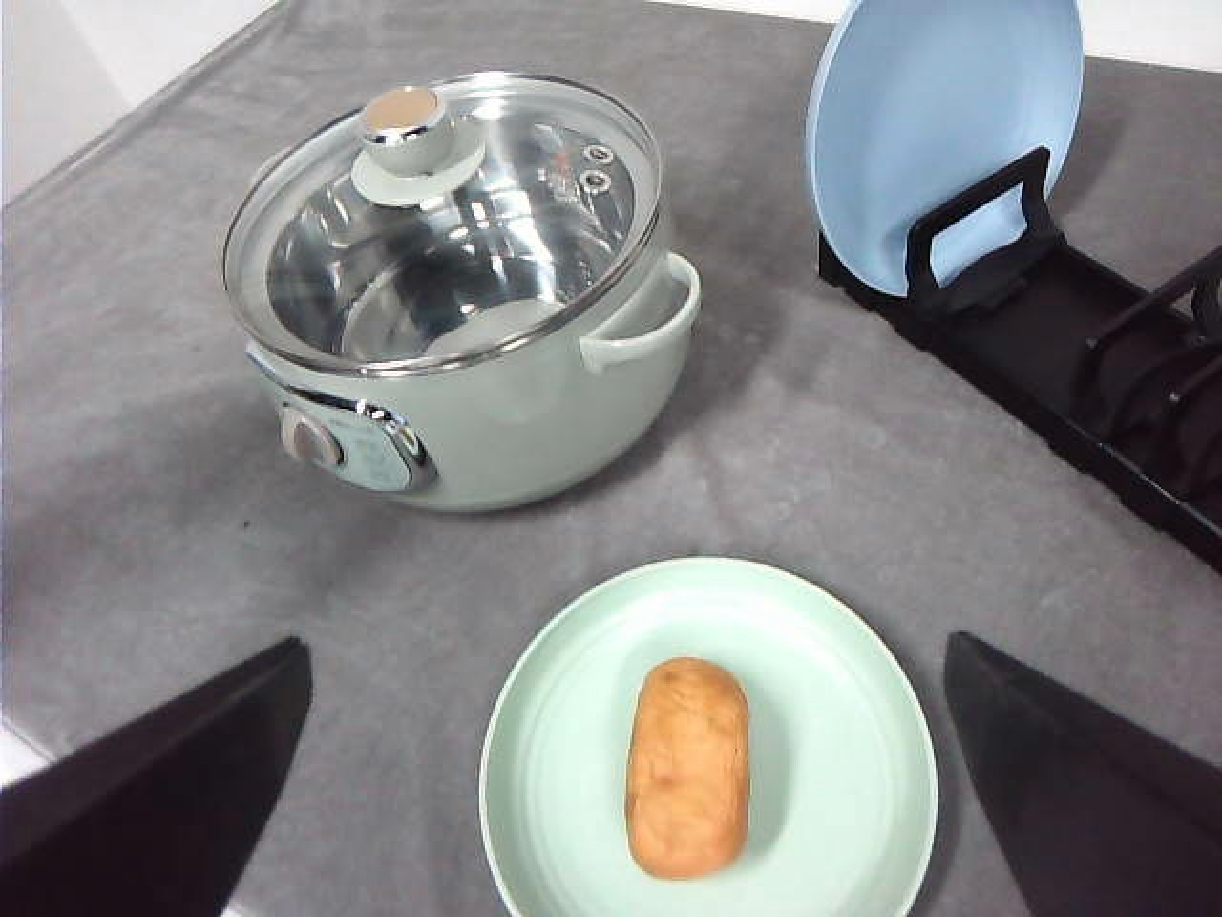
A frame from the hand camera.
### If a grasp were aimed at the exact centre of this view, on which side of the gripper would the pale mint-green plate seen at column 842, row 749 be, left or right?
Right.

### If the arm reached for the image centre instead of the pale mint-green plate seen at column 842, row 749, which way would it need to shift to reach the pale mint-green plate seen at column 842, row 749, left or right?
Right.

